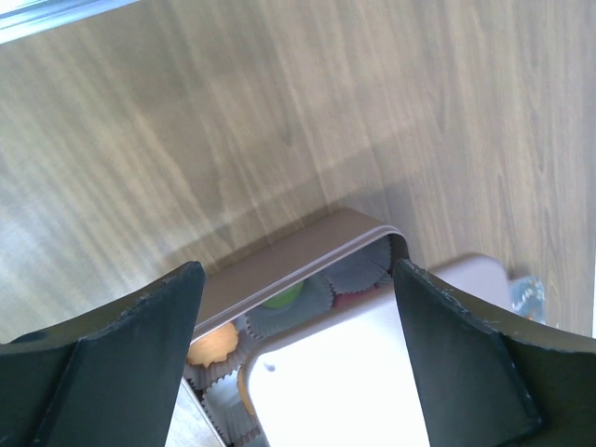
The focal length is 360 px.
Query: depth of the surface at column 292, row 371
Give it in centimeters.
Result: 19.3
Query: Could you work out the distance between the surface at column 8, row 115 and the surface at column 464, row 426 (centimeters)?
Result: 24.7
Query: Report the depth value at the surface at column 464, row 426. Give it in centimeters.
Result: 8.7
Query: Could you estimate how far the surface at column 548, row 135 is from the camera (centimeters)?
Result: 41.5
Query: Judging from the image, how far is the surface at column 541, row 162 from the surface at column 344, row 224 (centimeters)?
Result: 29.4
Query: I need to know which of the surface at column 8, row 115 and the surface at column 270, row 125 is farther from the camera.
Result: surface at column 270, row 125
